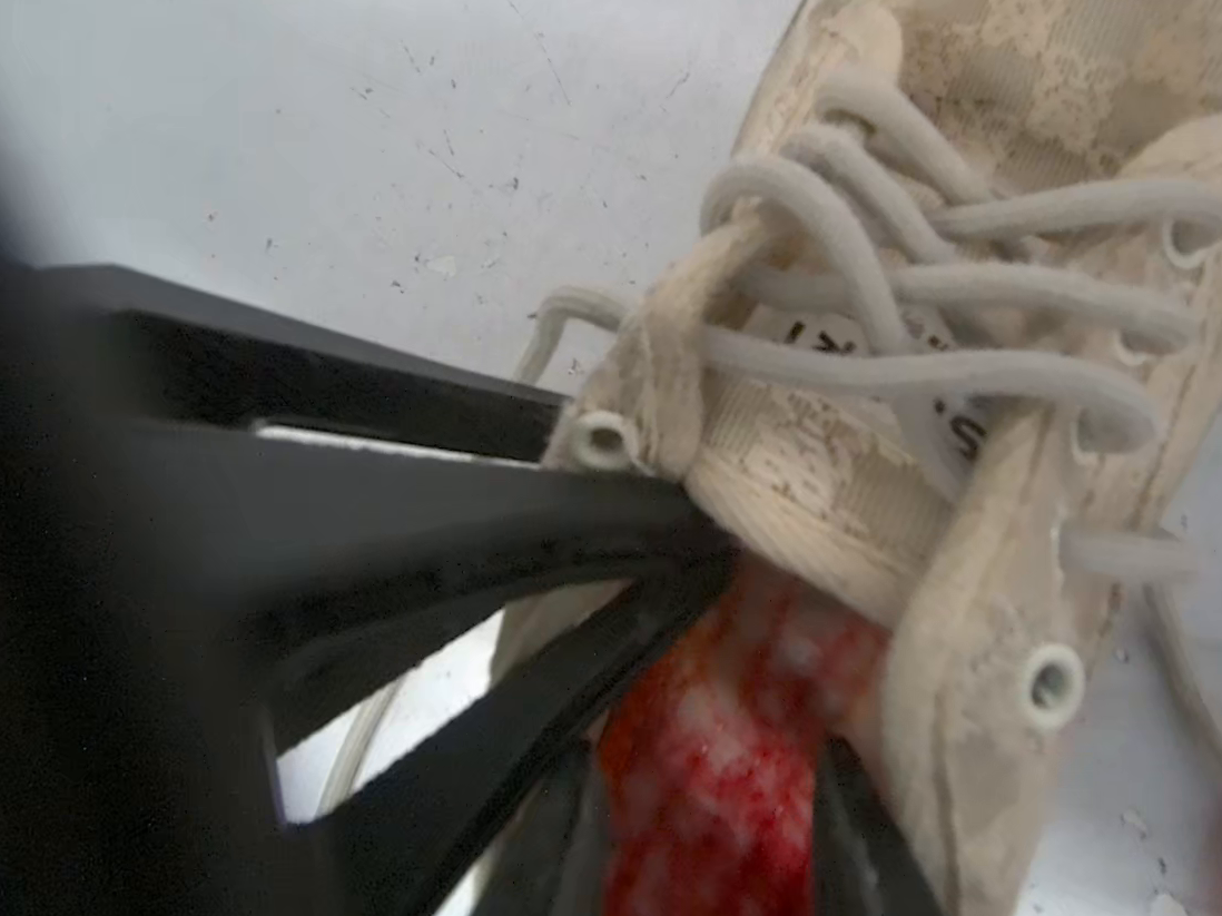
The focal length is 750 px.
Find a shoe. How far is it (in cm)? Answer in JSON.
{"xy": [926, 363], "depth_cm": 8.8}
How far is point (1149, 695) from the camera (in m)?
0.141
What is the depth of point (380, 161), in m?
0.206
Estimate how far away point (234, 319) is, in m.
0.093
